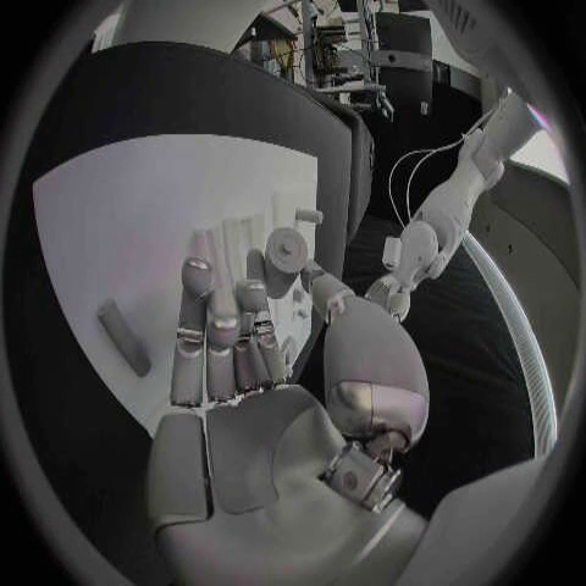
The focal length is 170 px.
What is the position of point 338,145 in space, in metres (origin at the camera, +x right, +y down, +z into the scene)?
(0.144, -0.341, 0.393)

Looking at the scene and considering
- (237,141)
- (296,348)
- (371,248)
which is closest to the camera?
(237,141)

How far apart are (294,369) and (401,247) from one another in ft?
1.179

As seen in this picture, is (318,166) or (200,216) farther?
(318,166)

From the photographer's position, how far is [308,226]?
0.309 m

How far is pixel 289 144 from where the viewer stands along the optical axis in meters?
0.209

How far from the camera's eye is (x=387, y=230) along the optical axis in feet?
6.569

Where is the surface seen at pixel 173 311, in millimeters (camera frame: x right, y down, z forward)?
(-99, 13, 121)

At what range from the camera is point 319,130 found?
0.274 m

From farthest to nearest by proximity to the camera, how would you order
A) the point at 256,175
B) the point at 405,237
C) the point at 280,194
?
the point at 405,237 > the point at 280,194 > the point at 256,175

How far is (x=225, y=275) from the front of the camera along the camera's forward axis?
151mm

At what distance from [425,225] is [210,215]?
14.04 inches

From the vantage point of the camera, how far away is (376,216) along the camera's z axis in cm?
225.3

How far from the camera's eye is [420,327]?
1001mm

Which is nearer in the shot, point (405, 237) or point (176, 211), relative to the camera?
point (176, 211)

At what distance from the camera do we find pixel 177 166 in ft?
0.310

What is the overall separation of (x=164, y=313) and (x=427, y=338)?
1409mm

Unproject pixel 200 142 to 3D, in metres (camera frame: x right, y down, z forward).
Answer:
(-0.074, -0.101, 0.104)

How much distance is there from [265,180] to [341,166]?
388 millimetres

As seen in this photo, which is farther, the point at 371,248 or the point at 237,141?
the point at 371,248

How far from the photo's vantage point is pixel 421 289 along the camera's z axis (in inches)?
48.18

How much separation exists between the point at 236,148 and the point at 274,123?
3.07 inches

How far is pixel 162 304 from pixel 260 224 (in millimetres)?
129
